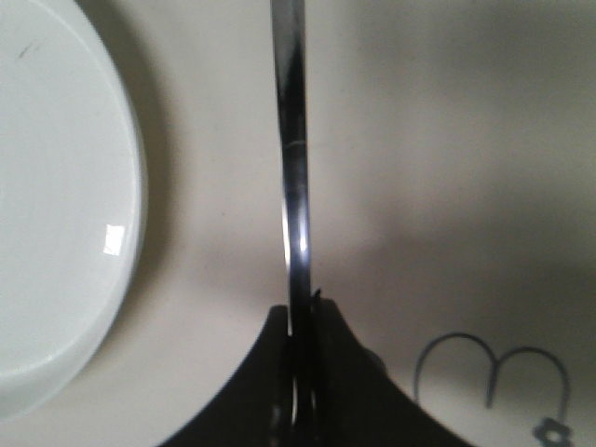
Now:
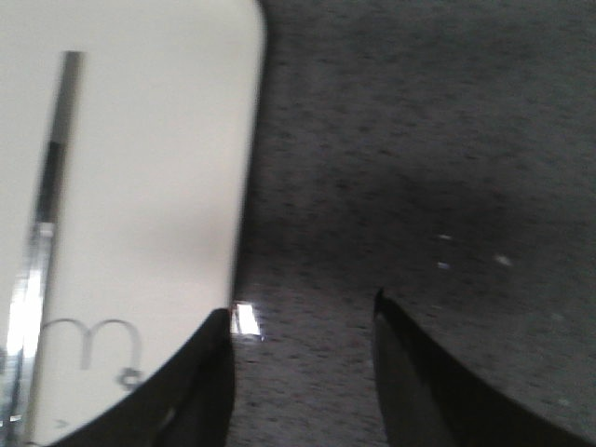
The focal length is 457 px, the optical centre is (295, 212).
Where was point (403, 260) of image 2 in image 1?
out of view
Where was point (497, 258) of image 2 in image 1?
out of view
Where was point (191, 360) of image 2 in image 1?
on the gripper
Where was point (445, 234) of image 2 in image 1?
out of view
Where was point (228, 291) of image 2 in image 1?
out of view
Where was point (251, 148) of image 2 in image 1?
out of view
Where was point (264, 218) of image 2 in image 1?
out of view
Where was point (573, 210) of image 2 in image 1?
out of view
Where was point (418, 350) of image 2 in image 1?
on the gripper
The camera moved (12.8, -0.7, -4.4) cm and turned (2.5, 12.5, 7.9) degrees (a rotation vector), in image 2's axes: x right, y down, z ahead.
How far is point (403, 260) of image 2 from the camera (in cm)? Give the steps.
Same point in image 1: out of view, so can't triangulate
Depth by eye ≈ 21.7 cm
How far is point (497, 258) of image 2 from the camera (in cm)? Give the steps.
Same point in image 1: out of view, so can't triangulate
Depth by eye ≈ 21.8 cm
